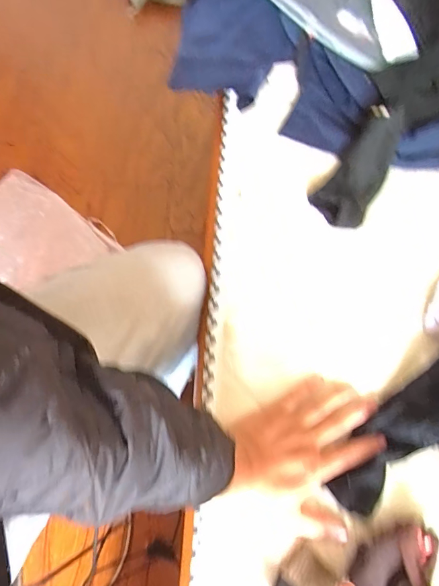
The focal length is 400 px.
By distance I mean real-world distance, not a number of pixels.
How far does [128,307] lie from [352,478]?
0.912 ft

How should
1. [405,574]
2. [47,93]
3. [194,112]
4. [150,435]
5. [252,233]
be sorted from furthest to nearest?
[47,93] → [194,112] → [252,233] → [405,574] → [150,435]

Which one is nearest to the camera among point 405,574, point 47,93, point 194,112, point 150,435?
point 150,435

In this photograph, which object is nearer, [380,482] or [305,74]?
[380,482]

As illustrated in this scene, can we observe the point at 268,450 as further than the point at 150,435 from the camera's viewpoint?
Yes

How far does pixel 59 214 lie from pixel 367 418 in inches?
35.00

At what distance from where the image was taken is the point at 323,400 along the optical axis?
1.358 feet

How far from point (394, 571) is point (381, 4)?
0.624m

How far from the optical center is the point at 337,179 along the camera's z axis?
0.482m

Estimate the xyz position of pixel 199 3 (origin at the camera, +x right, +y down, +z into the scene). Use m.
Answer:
(-0.028, -0.398, 0.548)

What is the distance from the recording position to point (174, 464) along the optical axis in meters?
0.268

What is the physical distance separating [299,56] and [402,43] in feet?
0.422

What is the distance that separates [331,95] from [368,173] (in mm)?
132

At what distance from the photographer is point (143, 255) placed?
45.9 centimetres

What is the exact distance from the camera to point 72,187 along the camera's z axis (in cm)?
110.3

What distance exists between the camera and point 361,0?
50.3 cm

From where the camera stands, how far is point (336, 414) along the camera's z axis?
0.409 meters

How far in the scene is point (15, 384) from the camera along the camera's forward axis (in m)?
0.198

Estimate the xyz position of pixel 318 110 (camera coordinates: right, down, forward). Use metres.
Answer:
(0.130, -0.239, 0.523)

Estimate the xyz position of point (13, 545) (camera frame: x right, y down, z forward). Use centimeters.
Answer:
(-19.1, 23.4, 36.9)

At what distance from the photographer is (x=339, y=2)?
509 millimetres

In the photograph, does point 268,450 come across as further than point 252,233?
No

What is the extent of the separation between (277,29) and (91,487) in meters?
0.563
